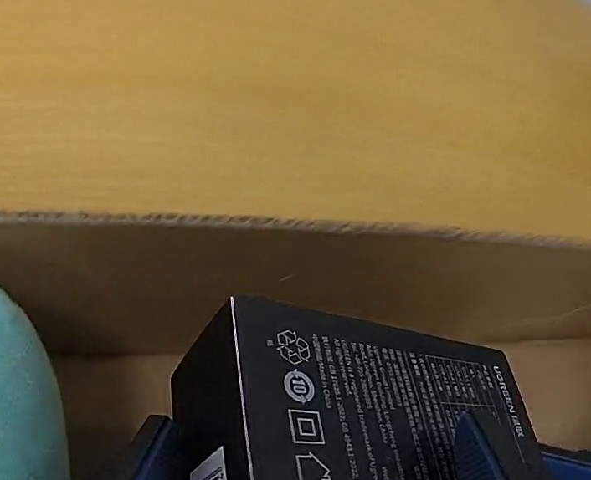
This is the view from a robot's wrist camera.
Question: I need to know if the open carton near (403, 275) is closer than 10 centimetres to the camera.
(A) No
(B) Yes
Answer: (A) No

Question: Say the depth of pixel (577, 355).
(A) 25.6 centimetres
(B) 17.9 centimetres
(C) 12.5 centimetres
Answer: (A) 25.6 centimetres

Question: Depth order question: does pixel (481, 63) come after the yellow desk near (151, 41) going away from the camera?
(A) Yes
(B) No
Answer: (A) Yes

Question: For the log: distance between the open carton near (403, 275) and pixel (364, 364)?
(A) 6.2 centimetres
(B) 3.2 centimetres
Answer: (A) 6.2 centimetres

